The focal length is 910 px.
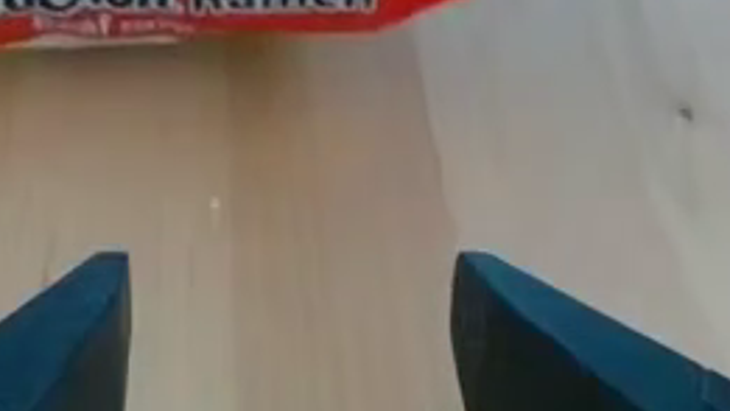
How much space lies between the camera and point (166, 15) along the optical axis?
0.570 feet

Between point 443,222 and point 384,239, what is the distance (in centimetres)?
1.4

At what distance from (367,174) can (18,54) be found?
0.272 feet

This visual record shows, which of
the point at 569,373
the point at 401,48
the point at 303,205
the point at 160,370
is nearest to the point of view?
the point at 569,373

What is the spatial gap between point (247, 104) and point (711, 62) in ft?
0.40

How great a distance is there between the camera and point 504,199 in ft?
0.68

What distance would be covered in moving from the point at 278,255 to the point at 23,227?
0.05 metres

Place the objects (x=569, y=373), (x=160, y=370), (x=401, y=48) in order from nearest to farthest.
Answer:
(x=569, y=373), (x=160, y=370), (x=401, y=48)

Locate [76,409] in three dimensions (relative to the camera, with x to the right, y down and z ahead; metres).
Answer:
(-0.025, 0.018, 0.078)

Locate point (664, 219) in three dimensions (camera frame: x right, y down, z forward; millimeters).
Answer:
(64, 2, 214)

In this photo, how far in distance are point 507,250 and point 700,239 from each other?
0.148 feet

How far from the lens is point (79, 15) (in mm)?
169

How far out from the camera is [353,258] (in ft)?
0.62

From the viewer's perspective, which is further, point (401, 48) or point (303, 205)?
point (401, 48)

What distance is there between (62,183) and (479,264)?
0.10 m

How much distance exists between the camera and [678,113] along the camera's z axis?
0.763 feet

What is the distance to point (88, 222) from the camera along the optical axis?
6.96 inches

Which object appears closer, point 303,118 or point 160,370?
point 160,370

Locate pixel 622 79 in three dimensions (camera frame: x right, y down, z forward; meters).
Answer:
(0.062, -0.031, 0.235)

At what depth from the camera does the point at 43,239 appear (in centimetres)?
17.2

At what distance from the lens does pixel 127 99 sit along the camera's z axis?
19.5 cm

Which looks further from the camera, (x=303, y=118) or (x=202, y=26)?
(x=303, y=118)

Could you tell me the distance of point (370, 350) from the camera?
17.9 centimetres
